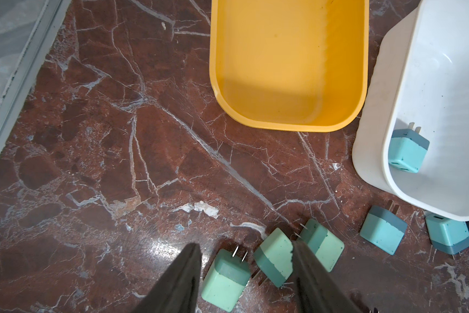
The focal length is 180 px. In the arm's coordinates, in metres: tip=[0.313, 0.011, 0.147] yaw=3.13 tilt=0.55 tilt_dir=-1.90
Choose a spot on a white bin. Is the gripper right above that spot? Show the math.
White bin: at (440, 80)
Where the gripper would land: (225, 197)
Offset right in the image: about 0.337 m
Offset up in the image: about 0.158 m
Image right, in the arm's axes = (cos(yaw), sin(yaw)) = (cos(3.13), sin(3.13)) = (-1.000, 0.012)
Image up, in the arm's axes = (-sin(yaw), cos(yaw)) = (-0.012, -1.000)
Move = offset right * image right + offset up * image up = 0.337 * (-1.000, 0.012) + 0.158 * (-0.012, -1.000) = (-0.339, -0.154) m
Goal = tip + move = (0.313, 0.011) + (-0.339, -0.154) = (-0.026, -0.143) m
Length of the move = sqrt((-0.339)^2 + (-0.154)^2) = 0.372 m
Lined up (within 0.02 m)? 0.372 >= 0.02, so no
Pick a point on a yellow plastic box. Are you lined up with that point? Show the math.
Yellow plastic box: at (289, 34)
Where the gripper would land: (225, 197)
Offset right in the image: about 0.085 m
Offset up in the image: about 0.199 m
Image right, in the arm's axes = (cos(yaw), sin(yaw)) = (cos(3.13), sin(3.13)) = (-1.000, 0.012)
Image up, in the arm's axes = (-sin(yaw), cos(yaw)) = (-0.012, -1.000)
Move = offset right * image right + offset up * image up = 0.085 * (-1.000, 0.012) + 0.199 * (-0.012, -1.000) = (-0.087, -0.198) m
Goal = tip + move = (0.313, 0.011) + (-0.087, -0.198) = (0.226, -0.187) m
Length of the move = sqrt((-0.087)^2 + (-0.198)^2) = 0.216 m
Lined up (within 0.02 m)? 0.216 >= 0.02, so no
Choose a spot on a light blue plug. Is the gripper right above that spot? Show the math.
Light blue plug: at (449, 235)
Where the gripper would land: (225, 197)
Offset right in the image: about 0.312 m
Offset up in the image: about -0.057 m
Image right, in the arm's axes = (cos(yaw), sin(yaw)) = (cos(3.13), sin(3.13)) = (-1.000, 0.012)
Image up, in the arm's axes = (-sin(yaw), cos(yaw)) = (-0.012, -1.000)
Move = offset right * image right + offset up * image up = 0.312 * (-1.000, 0.012) + (-0.057) * (-0.012, -1.000) = (-0.311, 0.061) m
Goal = tip + move = (0.313, 0.011) + (-0.311, 0.061) = (0.002, 0.072) m
Length of the move = sqrt((-0.311)^2 + 0.061^2) = 0.317 m
Lined up (within 0.02 m)? 0.317 >= 0.02, so no
